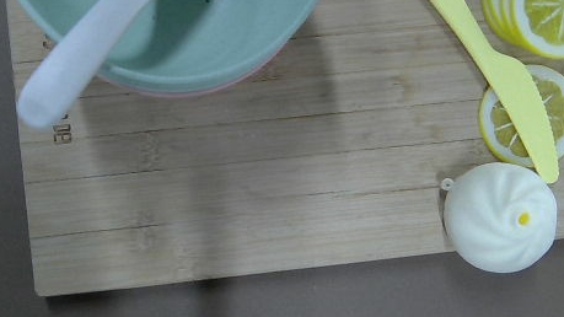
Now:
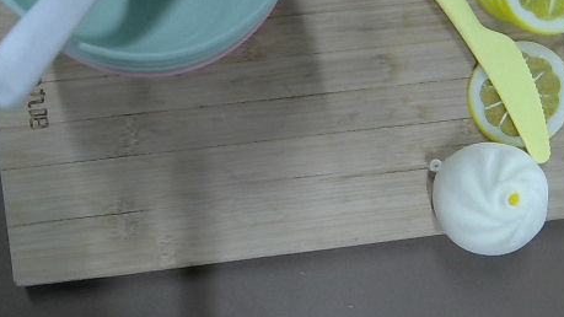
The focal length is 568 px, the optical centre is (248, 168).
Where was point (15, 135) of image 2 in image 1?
[38, 150]
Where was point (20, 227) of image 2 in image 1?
[42, 239]
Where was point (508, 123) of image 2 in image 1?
[517, 144]
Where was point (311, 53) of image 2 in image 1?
[327, 73]
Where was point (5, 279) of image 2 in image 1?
[26, 289]
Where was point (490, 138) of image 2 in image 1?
[500, 158]
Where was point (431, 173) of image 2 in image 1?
[443, 192]
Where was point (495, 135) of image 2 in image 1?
[505, 156]
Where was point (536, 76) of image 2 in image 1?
[545, 99]
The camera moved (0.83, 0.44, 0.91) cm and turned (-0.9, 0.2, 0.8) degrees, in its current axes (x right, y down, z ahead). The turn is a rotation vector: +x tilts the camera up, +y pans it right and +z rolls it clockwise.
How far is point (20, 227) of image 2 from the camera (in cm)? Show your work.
In image 1: (42, 239)
Lens distortion: small
Corrected for the turn = (42, 239) rotated by (0.9, -0.2, -0.8) degrees = (41, 233)
Shift in x = 41 - 20 = 21 px
Pixels from centre = 41 - 248 = -207 px
Depth = (focal length * move right - pixels from centre * move ahead) / shift = (568 * 0.83 - (-207) * 0.91) / 21 = (471.44 - (-188.37)) / 21 = 659.81 / 21 = 31.4 cm
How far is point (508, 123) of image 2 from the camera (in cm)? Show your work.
In image 1: (517, 144)
Lens distortion: small
Corrected for the turn = (517, 144) rotated by (0.9, -0.2, -0.8) degrees = (514, 131)
Shift in y = 131 - 123 = 8 px, too small to triangulate
Depth by eye ≈ 31.6 cm
